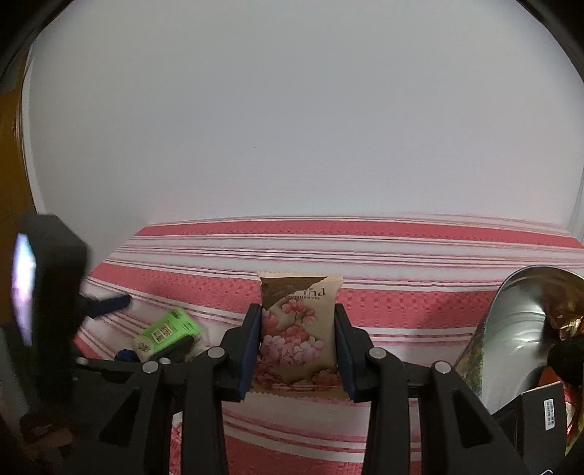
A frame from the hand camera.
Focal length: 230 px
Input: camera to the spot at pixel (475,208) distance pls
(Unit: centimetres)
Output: ~33.5 cm
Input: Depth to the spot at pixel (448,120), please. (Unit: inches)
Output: ~10.5 in
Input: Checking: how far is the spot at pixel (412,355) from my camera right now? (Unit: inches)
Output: ~6.0 in
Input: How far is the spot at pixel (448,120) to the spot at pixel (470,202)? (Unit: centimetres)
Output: ~16.2 cm
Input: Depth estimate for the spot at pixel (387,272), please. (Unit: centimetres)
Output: ~24.9 cm
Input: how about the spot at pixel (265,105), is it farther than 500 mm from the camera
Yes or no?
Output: No
